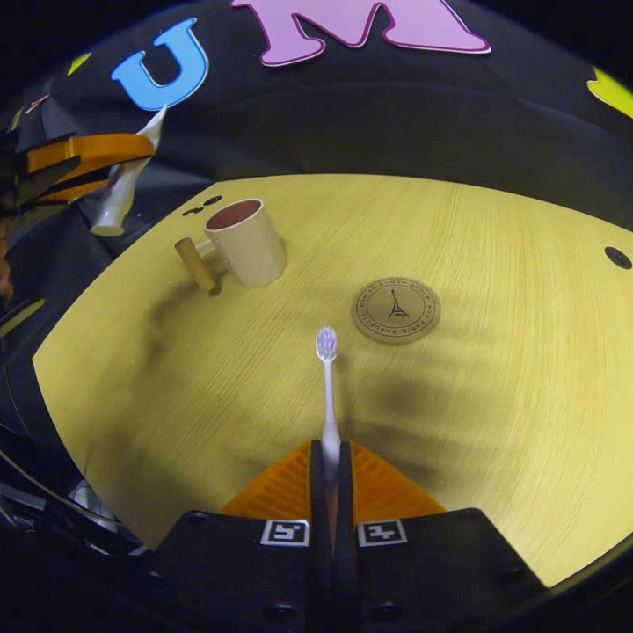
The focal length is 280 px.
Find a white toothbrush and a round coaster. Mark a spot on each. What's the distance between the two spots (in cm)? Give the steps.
White toothbrush: pixel (328, 339), depth: about 18.5 cm
Round coaster: pixel (398, 301), depth: about 29.2 cm
Gap across the image: about 8.7 cm
Depth gap = 29.2 - 18.5 = 10.7 cm
Total distance = sqrt(gap across the image^2 + depth gap^2) = sqrt(8.7^2 + 10.7^2) = 13.8 cm
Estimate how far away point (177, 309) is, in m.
0.370
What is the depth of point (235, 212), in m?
0.323
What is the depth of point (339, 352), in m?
0.272
